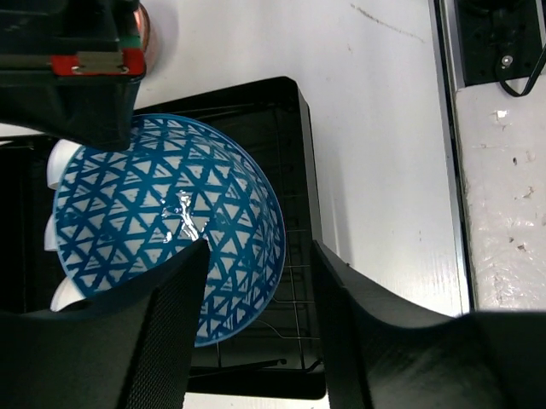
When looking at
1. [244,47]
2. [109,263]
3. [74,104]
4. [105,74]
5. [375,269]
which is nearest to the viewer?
[105,74]

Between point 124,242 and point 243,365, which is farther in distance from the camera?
point 243,365

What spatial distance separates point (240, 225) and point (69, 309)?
121mm

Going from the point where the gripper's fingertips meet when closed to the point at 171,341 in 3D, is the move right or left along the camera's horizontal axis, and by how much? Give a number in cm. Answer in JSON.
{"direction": "left", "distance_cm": 2.3}

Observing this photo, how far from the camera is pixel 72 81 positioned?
3.14 inches

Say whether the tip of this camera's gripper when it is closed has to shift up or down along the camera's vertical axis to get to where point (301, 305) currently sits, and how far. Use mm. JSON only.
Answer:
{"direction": "down", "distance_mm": 89}

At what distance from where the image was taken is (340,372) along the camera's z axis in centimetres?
8.2

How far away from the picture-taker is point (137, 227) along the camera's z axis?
0.197m

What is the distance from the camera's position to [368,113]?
386mm

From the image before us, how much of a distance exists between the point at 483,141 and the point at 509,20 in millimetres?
124

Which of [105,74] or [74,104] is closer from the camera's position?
[105,74]

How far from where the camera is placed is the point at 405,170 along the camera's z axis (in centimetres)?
37.0

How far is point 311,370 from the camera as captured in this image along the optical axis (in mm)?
332

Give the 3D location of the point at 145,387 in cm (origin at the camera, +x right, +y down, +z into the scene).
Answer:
(-3.0, 4.3, 7.8)

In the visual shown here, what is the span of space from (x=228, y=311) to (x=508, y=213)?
31.2 centimetres

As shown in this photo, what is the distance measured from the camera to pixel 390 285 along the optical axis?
0.365 metres

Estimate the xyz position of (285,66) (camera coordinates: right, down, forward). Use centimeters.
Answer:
(1.7, -17.6, 41.8)

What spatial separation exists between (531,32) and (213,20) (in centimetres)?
37.0

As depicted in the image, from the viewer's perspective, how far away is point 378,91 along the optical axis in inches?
15.14

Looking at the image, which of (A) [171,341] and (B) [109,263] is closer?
(A) [171,341]

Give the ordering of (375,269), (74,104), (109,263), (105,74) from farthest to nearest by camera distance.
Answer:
(375,269) → (109,263) → (74,104) → (105,74)

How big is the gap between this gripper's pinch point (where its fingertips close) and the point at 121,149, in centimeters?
7.9

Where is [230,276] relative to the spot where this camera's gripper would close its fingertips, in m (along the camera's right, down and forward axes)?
(-0.017, 0.021, 0.037)

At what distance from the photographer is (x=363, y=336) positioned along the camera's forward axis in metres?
0.063

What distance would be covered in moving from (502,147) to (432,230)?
0.110m

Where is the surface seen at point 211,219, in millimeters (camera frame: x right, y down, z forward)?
(-36, 8, 198)
